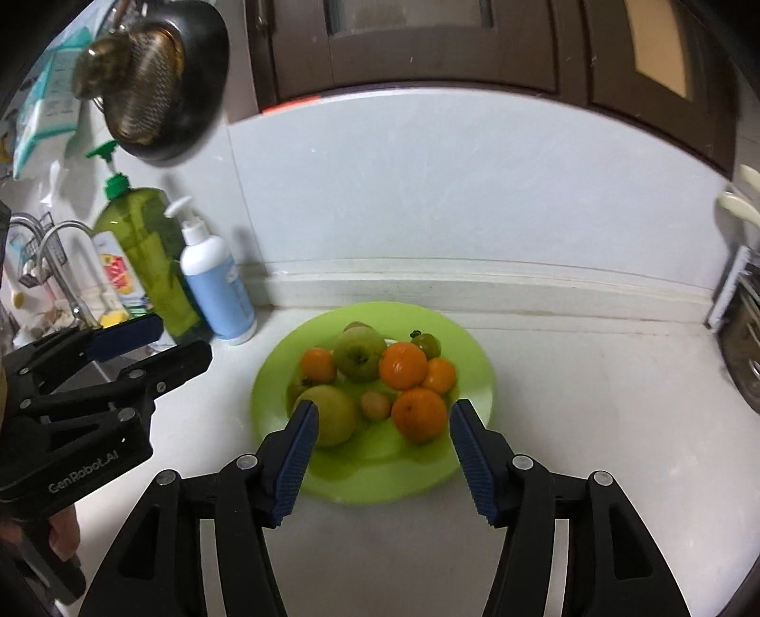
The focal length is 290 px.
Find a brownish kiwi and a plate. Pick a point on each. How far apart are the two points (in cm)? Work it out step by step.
Brownish kiwi: at (375, 406), depth ~ 23.1 cm
Plate: at (468, 354), depth ~ 27.2 cm
Difference across the image ~ 9.5 cm
Depth difference = 27.2 - 23.1 = 4.1 cm
Straight-line distance = sqrt(difference across the image**2 + depth difference**2) = sqrt(9.5**2 + 4.1**2) = 10.3 cm
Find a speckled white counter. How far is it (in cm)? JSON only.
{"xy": [594, 404], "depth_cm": 22.9}
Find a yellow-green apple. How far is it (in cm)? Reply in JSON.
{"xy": [359, 354], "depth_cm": 25.3}
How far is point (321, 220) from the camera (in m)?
0.311
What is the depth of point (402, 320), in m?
0.321
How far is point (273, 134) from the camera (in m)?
0.243
